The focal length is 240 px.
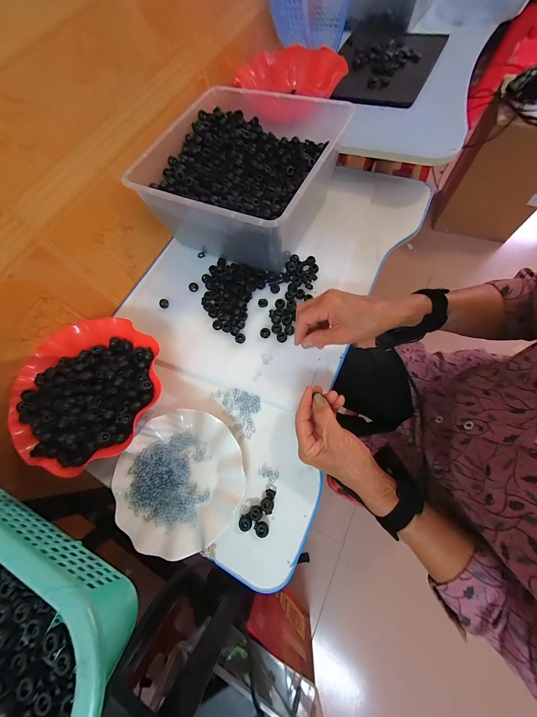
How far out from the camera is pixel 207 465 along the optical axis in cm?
36.2

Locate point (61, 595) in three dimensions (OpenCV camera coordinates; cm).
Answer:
(-13.5, 15.4, 15.9)

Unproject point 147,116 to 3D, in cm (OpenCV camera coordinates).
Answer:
(-21.8, -43.4, 44.0)

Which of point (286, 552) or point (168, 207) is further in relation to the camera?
point (168, 207)

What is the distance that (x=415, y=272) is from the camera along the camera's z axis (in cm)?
131.2

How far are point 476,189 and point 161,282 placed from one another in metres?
1.289

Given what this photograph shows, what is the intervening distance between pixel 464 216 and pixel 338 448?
1375 mm

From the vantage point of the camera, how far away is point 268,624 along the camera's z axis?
587 mm

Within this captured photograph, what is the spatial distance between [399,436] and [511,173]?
1.184 m

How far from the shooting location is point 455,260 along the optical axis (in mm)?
1291

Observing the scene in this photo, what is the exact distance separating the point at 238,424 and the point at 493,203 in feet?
4.656

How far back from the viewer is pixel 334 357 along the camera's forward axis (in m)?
0.409

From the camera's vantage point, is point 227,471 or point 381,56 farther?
point 381,56

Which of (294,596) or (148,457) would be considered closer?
(148,457)

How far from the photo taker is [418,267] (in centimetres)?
130.2

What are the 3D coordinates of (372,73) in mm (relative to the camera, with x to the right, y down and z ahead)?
(251, -689, 593)

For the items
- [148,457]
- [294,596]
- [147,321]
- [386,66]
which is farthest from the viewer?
[294,596]

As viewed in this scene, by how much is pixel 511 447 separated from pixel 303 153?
55.4 centimetres

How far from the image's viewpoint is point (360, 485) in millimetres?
287

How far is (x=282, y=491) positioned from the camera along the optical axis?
34.3cm

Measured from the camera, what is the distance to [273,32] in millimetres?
581

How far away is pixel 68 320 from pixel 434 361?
66.4 cm

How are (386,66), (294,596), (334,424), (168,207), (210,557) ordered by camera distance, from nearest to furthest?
(334,424) < (210,557) < (168,207) < (386,66) < (294,596)
